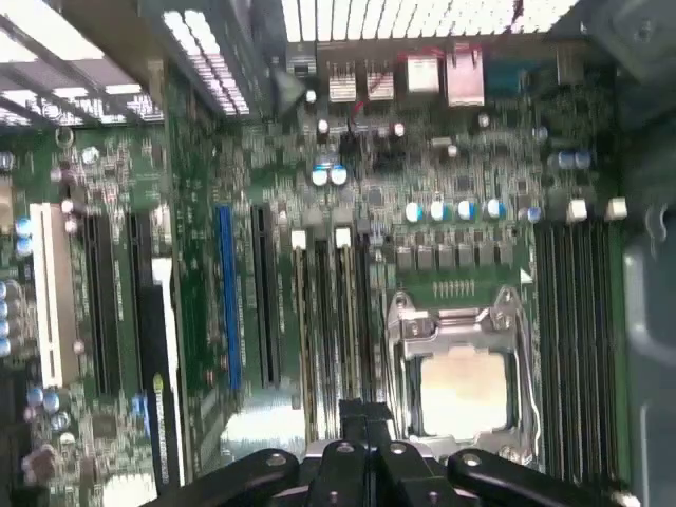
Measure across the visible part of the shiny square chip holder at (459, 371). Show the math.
True size ~ 7.5 cm
Edge pixels: (388, 381), (532, 374)
Apparent size = sqrt((532 - 388)**2 + (381 - 374)**2) = 144 px
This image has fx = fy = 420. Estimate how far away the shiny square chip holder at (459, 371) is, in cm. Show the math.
Depth = focal length * true size / apparent size = 420 * 7.5 / 144 = 21.9 cm
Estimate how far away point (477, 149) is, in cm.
21.5
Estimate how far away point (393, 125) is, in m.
0.209
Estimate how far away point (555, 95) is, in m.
0.211
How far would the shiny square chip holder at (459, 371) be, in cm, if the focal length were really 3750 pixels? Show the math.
Depth = focal length * true size / apparent size = 3750 * 7.5 / 144 = 195.3 cm
